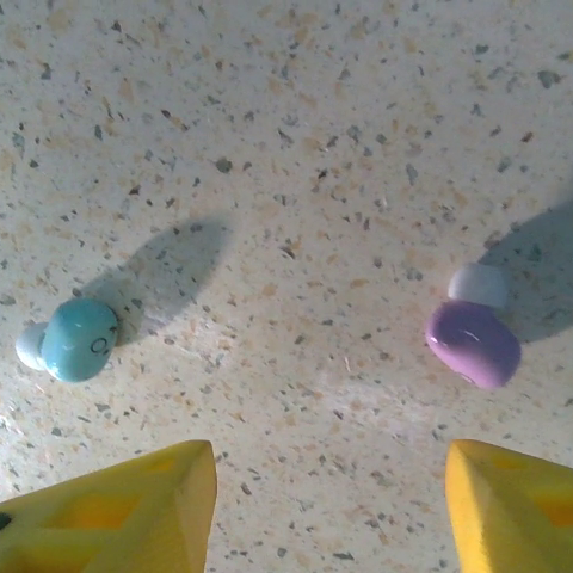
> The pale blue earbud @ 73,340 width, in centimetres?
1.7 centimetres
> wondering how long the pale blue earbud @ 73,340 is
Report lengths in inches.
1.0 inches
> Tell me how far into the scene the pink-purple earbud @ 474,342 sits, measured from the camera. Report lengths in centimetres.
10.2 centimetres
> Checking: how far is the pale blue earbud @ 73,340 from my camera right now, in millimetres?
107 millimetres
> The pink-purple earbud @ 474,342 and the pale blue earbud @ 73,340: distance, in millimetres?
91 millimetres
